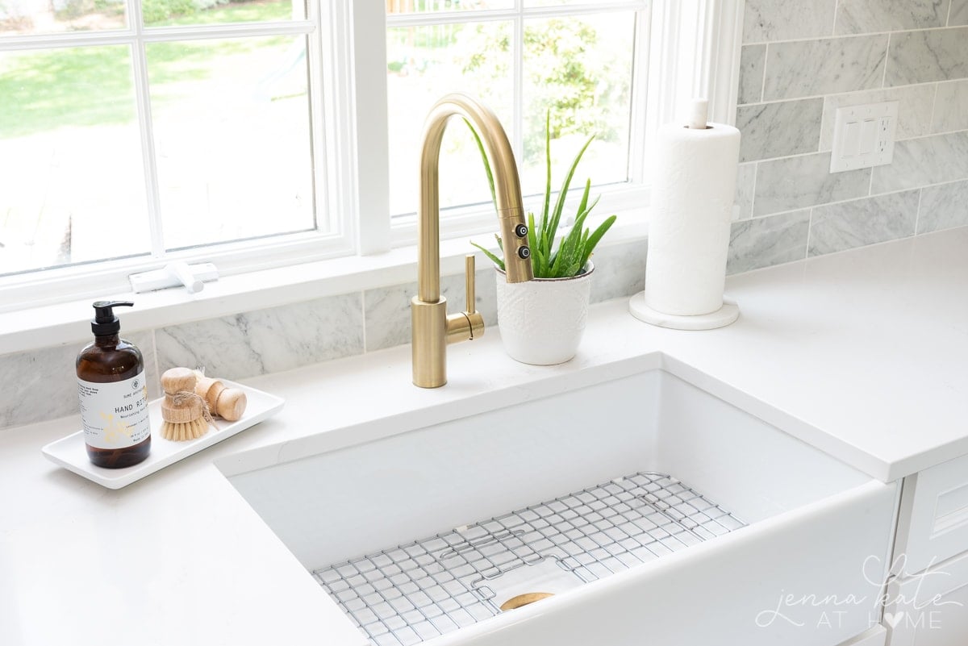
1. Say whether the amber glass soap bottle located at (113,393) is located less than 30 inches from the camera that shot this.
nope
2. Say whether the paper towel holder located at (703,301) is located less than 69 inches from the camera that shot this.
nope
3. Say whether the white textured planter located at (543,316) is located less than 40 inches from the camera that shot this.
nope
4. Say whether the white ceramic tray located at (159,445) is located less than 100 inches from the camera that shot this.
yep
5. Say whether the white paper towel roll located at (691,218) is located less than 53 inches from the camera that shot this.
nope
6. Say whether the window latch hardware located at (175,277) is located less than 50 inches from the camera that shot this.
nope
